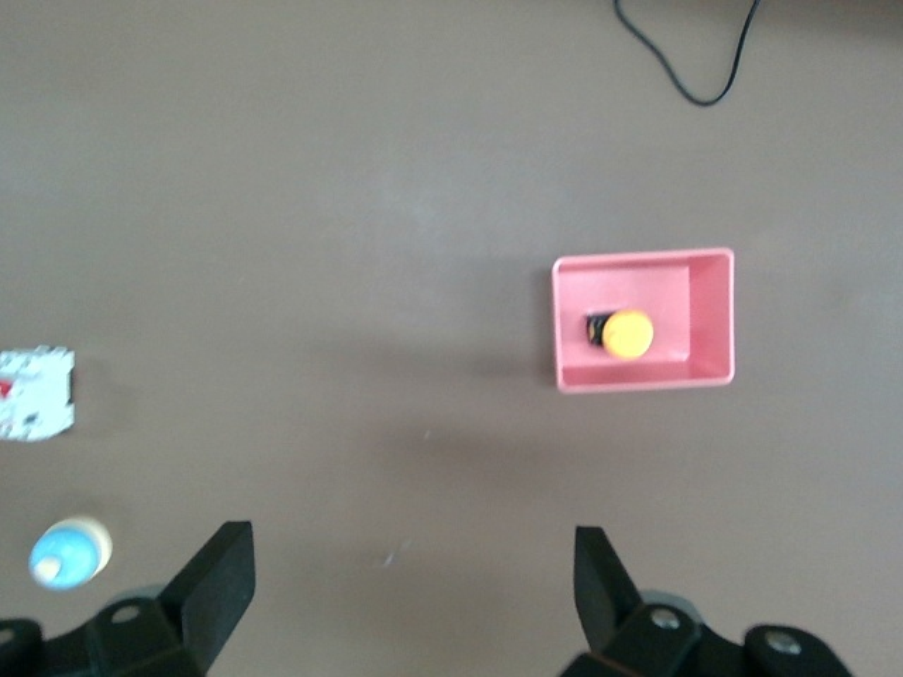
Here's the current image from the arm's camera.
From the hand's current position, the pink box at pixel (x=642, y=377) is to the right.
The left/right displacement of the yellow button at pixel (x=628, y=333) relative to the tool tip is 14.9 cm to the right.
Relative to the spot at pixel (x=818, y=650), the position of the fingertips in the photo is higher.
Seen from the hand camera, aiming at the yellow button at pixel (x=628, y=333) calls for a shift up.
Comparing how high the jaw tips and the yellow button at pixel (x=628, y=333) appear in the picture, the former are lower.
